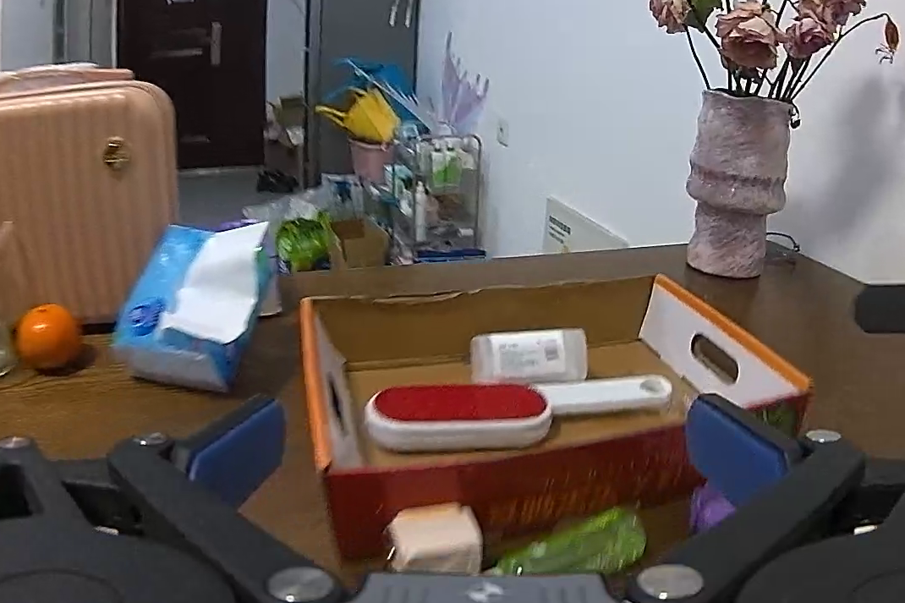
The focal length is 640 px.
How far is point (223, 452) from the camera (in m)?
0.108
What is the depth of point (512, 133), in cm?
203.8
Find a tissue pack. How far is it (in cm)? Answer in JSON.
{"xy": [183, 327], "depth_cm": 43.7}
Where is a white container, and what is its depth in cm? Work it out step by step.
Location: (540, 353)
Edge pixels: (470, 357), (587, 355)
Size in the image = √((587 − 470)² + (357 − 355)²) = 117 px
True size ≈ 9.0 cm
Distance = focal length × true size ÷ size in the image = 640 × 9.0 ÷ 117 = 49.2 cm
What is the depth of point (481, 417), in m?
0.424
